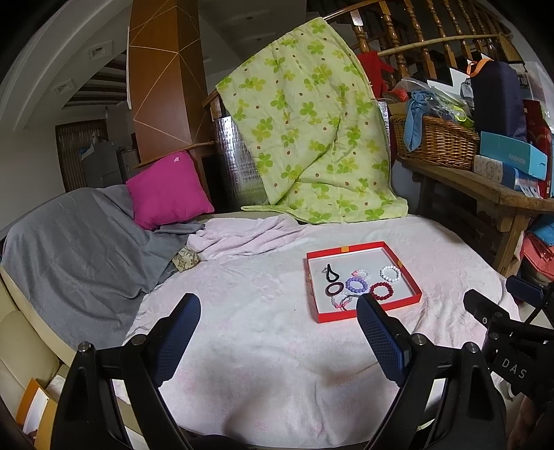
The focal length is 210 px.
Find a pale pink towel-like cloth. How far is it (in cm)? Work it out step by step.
Position in the image: (231, 236)
Endpoints: (187, 241), (307, 228)
Span in the image = √((307 − 187)² + (241 − 228)²) = 121 px
Actual span ≈ 51.7 cm
Depth = focal length × actual span / span in the image = 210 × 51.7 / 121 = 89.7 cm
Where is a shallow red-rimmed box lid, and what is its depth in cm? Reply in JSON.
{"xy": [370, 257], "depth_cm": 62.1}
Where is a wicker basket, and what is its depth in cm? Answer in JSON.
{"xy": [437, 152], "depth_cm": 66.0}
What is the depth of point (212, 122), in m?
1.167
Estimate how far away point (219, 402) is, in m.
0.298
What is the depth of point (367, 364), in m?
0.325
